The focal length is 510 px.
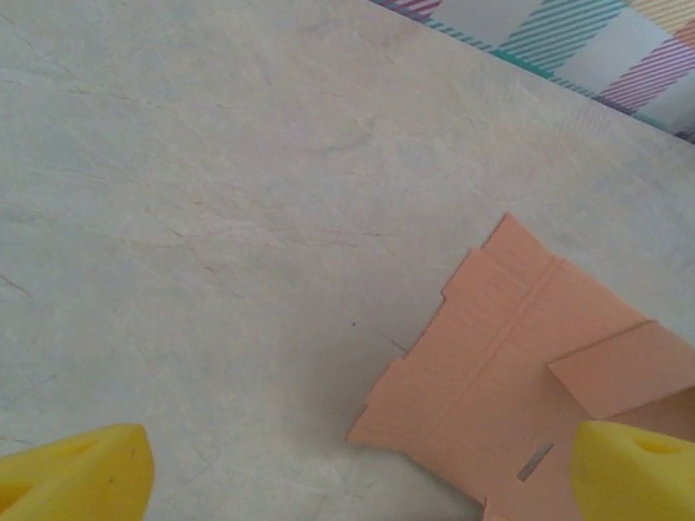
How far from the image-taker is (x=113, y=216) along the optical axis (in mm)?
187

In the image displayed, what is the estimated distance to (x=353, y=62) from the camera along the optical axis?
0.315 metres

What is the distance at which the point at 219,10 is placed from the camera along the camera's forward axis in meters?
0.269

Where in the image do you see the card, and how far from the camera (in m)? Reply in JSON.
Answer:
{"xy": [505, 362], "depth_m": 0.186}

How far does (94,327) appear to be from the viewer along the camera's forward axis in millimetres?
166

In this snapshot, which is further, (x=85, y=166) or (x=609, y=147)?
(x=609, y=147)

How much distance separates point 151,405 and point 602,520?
0.135 m

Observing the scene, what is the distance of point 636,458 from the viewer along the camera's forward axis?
0.239 feet

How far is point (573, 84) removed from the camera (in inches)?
21.30

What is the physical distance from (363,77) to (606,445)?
0.906 ft

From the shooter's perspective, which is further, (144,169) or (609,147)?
(609,147)

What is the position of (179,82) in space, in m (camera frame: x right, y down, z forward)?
(-0.077, -0.082, 0.232)

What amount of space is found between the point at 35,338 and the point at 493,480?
0.174 m

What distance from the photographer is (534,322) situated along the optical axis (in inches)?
7.22

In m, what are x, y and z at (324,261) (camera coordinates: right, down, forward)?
(-0.010, 0.001, 0.231)

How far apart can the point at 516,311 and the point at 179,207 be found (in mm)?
136

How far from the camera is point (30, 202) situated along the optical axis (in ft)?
0.566

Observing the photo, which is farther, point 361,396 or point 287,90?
point 287,90
